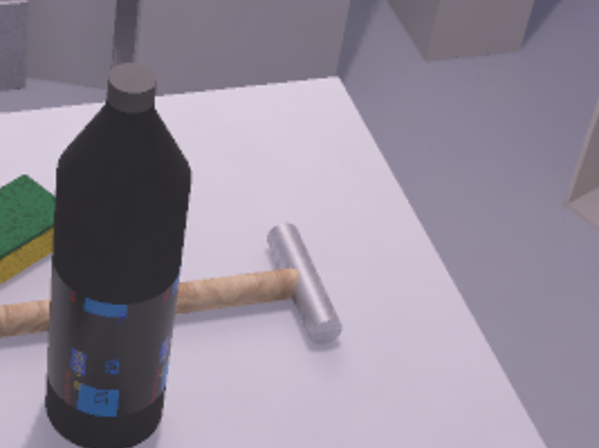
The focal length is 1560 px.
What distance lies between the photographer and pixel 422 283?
130.3cm

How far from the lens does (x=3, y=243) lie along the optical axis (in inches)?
47.92

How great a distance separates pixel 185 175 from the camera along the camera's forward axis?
996 millimetres

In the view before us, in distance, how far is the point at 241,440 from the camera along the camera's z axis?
3.793 ft

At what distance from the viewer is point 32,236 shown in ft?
4.029

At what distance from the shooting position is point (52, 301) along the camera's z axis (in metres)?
1.062

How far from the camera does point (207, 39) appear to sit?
8.623ft

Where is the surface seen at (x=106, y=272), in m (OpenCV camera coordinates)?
(-0.124, 0.032, 1.003)

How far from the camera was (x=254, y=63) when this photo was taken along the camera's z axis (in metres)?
2.720

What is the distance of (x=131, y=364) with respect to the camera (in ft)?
3.505
